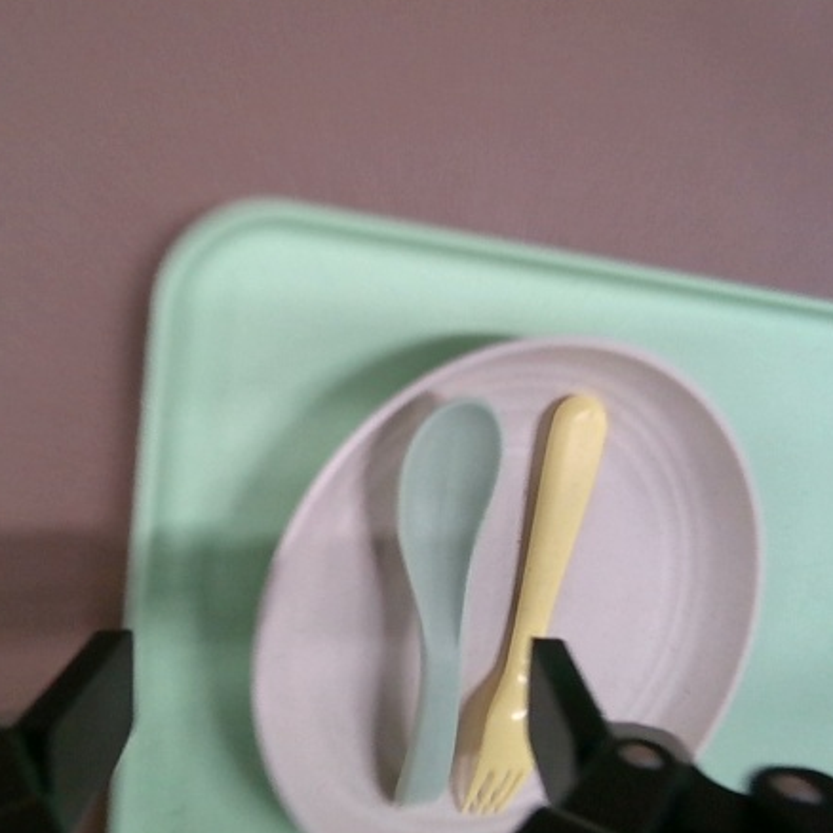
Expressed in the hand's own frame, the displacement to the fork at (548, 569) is 2.7 in to the right, 0.0 in up and 3.3 in forward.
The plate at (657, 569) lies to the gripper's right.
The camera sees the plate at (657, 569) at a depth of 10.9 in.
